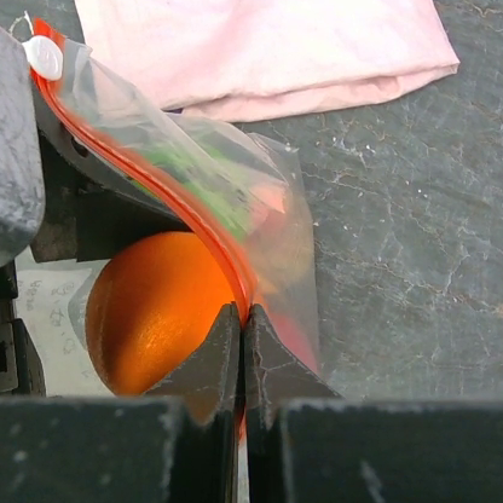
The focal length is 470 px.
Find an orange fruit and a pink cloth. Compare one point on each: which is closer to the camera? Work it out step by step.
Orange fruit: pixel (156, 298), depth ~ 17.9 cm
Pink cloth: pixel (233, 42), depth ~ 37.6 cm
Comparison: 17.9 < 37.6
Answer: orange fruit
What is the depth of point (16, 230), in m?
0.068
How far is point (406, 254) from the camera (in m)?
0.415
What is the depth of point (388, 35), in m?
0.393
